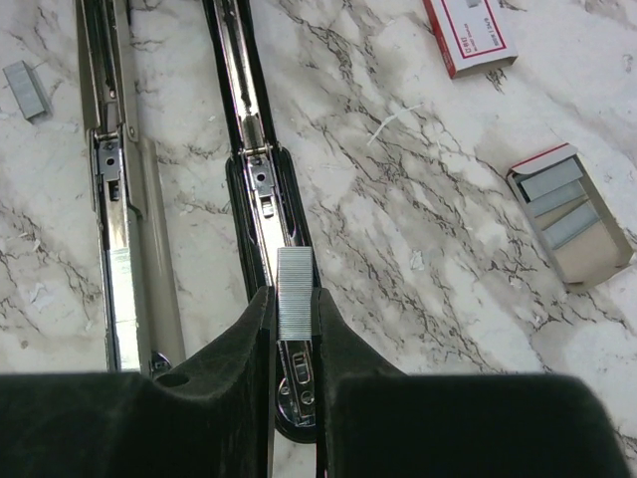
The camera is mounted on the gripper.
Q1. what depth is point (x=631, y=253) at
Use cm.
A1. about 23.3 centimetres

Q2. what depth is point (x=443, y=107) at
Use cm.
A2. about 25.6 centimetres

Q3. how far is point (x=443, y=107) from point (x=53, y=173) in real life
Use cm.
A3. about 22.9 centimetres

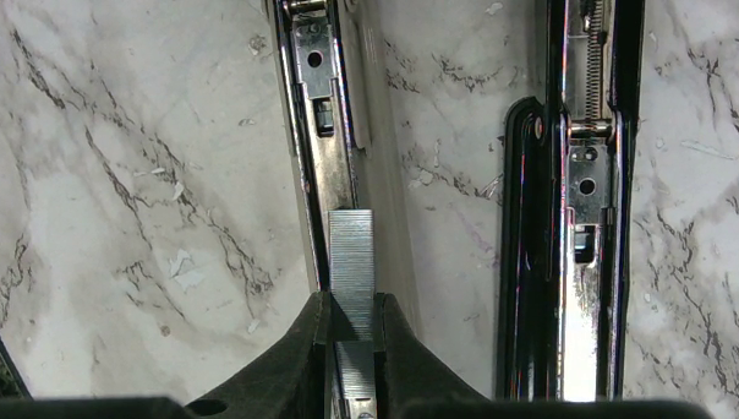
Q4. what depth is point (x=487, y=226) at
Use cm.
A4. about 17.3 centimetres

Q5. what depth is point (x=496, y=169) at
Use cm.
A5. about 17.0 centimetres

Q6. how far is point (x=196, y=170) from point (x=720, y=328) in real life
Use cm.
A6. about 18.2 centimetres

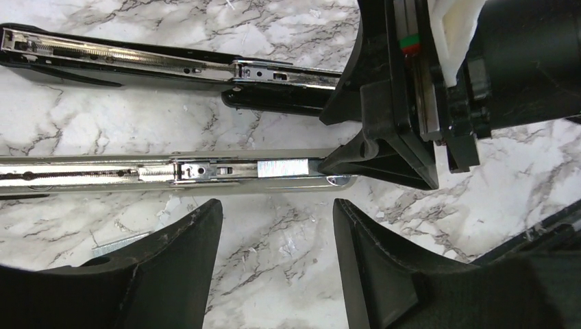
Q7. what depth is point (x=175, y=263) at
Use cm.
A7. about 8.5 centimetres

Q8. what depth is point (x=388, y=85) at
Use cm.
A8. about 10.6 centimetres

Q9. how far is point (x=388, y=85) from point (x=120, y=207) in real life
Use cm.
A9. about 19.3 centimetres

